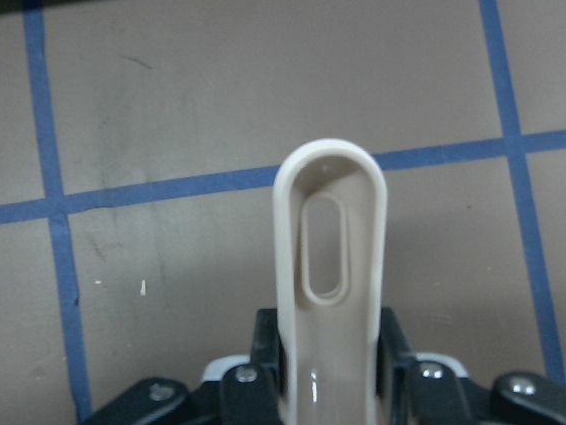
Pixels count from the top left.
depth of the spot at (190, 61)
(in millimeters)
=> 249 mm
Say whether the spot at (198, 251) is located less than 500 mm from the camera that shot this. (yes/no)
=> yes
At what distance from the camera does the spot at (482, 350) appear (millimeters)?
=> 232 mm
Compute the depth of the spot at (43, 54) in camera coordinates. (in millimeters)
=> 251 mm
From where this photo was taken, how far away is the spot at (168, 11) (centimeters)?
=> 25.1 cm
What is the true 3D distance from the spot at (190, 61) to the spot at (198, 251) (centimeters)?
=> 9.9 cm
